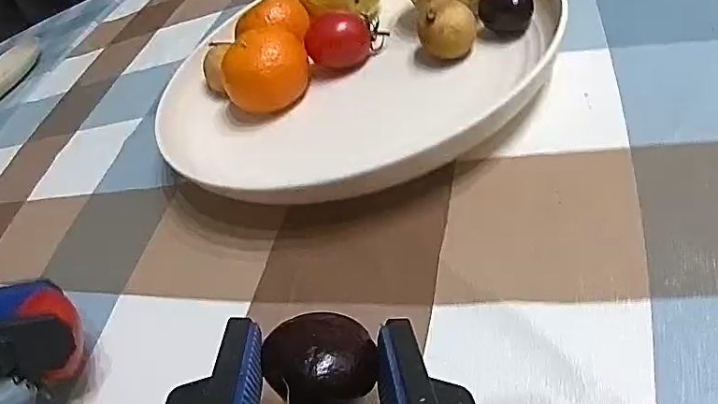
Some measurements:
Q: the red tomato at (338, 39), width
I need it in centimetres. Round it.
A: 3 cm
Q: Can you tell me which is farther away, the cream plate at (385, 123) or the dark fruit at (318, 355)?
A: The cream plate
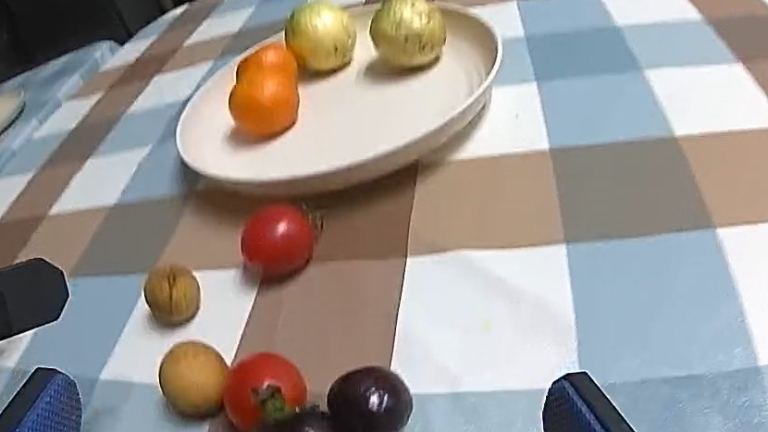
Q: Can you tell me which is farther away, the cream plate at (368, 118) or the small yellow-brown fruit at (173, 293)?
A: The cream plate
